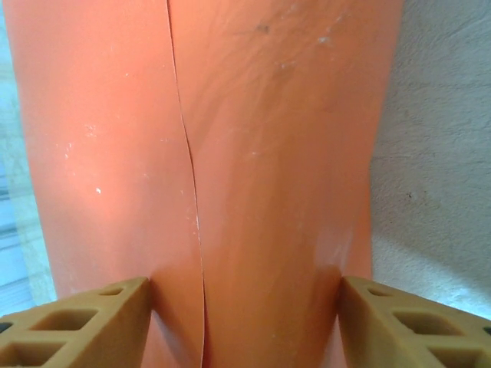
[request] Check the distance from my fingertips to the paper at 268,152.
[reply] ~0.046 m
